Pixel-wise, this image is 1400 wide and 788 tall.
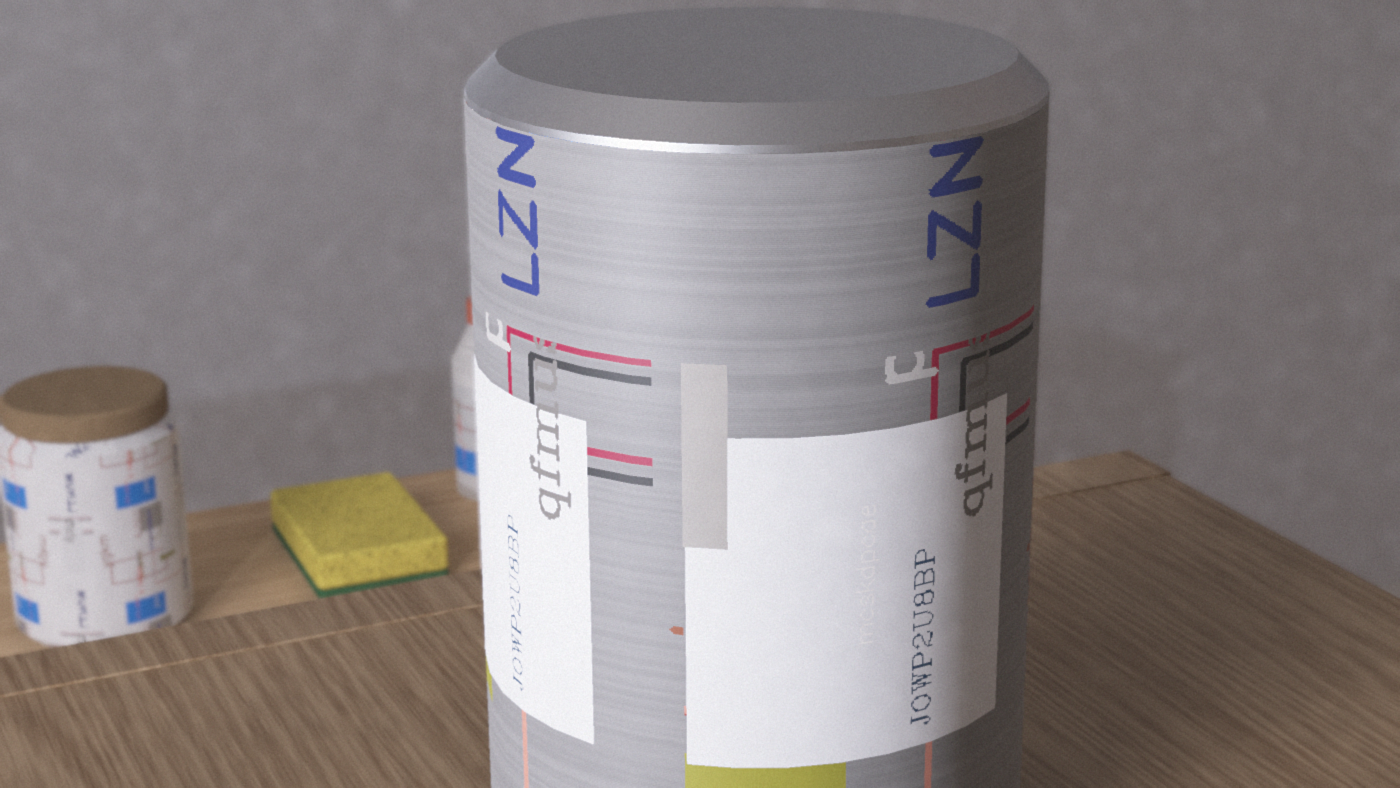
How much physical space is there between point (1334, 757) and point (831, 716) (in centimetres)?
10.1

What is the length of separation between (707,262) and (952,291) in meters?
0.03

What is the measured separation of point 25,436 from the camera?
1135mm

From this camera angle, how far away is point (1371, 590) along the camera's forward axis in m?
0.40

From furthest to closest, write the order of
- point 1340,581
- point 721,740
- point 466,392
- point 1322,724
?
point 466,392
point 1340,581
point 1322,724
point 721,740

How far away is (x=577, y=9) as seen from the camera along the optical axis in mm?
2600

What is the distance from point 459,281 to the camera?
2.63 metres

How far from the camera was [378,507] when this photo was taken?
4.216 feet

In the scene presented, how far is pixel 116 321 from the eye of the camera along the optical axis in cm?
247.9

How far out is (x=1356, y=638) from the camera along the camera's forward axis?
0.39m

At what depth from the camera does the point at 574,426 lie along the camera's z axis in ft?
0.91

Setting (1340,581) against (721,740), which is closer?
(721,740)

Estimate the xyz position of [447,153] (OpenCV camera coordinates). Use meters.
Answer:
(-0.282, -0.269, 2.584)

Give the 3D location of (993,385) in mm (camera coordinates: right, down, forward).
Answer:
(36, -1, 283)

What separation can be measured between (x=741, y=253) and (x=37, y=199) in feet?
7.41

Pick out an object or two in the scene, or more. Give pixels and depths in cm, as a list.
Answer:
- can [756, 397]: 26.9 cm

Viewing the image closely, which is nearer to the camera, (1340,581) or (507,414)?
(507,414)

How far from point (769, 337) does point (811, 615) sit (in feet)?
0.12
